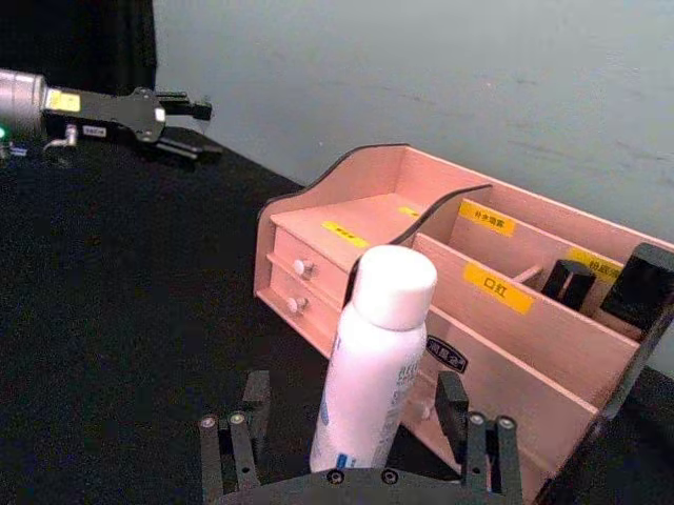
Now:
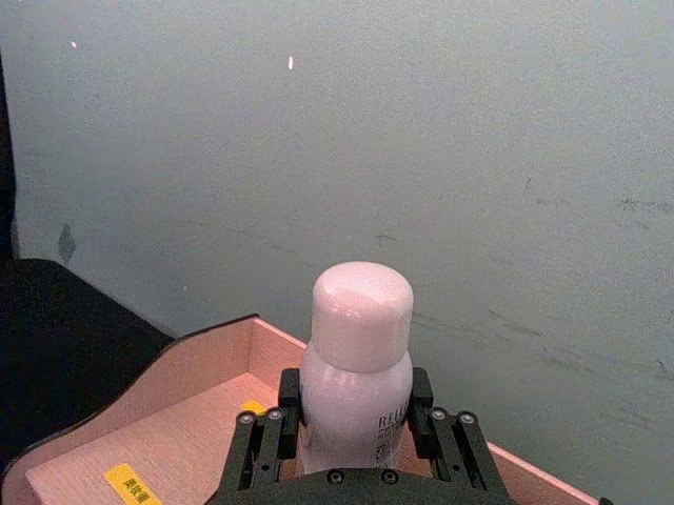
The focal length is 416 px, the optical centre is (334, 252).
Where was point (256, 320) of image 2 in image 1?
[407, 147]
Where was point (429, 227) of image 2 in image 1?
[570, 69]
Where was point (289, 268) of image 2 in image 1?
[426, 117]
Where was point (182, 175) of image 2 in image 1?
[328, 37]
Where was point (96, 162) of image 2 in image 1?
[239, 31]
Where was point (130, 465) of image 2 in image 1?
[335, 222]
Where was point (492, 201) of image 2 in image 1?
[639, 39]
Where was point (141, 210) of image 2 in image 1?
[283, 74]
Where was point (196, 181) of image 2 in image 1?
[341, 42]
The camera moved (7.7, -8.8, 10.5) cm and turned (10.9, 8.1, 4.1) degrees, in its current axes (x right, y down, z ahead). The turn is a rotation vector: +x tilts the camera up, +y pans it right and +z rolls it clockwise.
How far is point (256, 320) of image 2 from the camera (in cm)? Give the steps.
In image 1: (407, 147)
Lens distortion: small
Corrected for the turn = (407, 147) rotated by (-10.9, -8.1, -4.1) degrees = (342, 227)
Shift in y = 227 - 320 = -93 px
Pixels from centre = 227 - 252 = -25 px
Depth = (focal length × move down - pixels from centre × move ahead) / shift = (416 × (-8.8) - (-25) × 10.5) / (-93) = (-3660.8 - (-262.5)) / (-93) = -3398.3 / (-93) = 36.5 cm
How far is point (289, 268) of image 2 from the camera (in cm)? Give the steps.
In image 1: (426, 117)
Lens distortion: small
Corrected for the turn = (426, 117) rotated by (-10.9, -8.1, -4.1) degrees = (357, 198)
Shift in y = 198 - 268 = -70 px
Pixels from centre = 198 - 252 = -54 px
Depth = (focal length × move down - pixels from centre × move ahead) / shift = (416 × (-8.8) - (-54) × 10.5) / (-70) = (-3660.8 - (-567)) / (-70) = -3093.8 / (-70) = 44.2 cm
